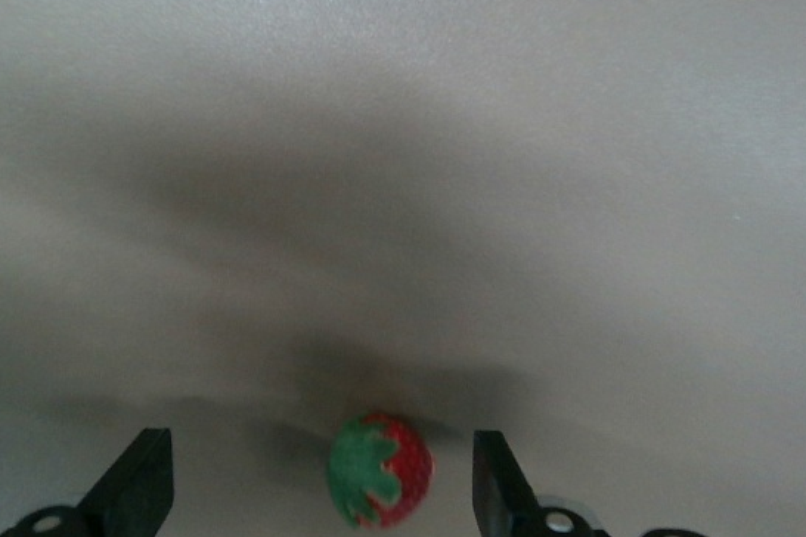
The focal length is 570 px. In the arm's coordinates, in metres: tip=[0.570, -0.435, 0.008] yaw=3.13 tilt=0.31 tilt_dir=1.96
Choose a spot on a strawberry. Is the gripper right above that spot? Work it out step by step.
Strawberry: at (378, 462)
Where the gripper would land: (323, 448)
Error right in the image ≈ 0.014 m
Error up in the image ≈ 0.005 m (measured in the arm's xy plane; from this camera angle, the point appears below the landing spot)
Image right, in the arm's axes = (cos(yaw), sin(yaw)) = (cos(3.13), sin(3.13)) = (-1.000, 0.012)
Image up, in the arm's axes = (-sin(yaw), cos(yaw)) = (-0.012, -1.000)
Move = error right * image right + error up * image up = 0.014 * (-1.000, 0.012) + 0.005 * (-0.012, -1.000) = (-0.014, -0.005) m
Goal = tip + move = (0.570, -0.435) + (-0.014, -0.005) = (0.556, -0.440) m
Distance to move = sqrt((-0.014)^2 + (-0.005)^2) = 0.015 m
Lined up (within 0.02 m)? 0.015 < 0.02, so yes
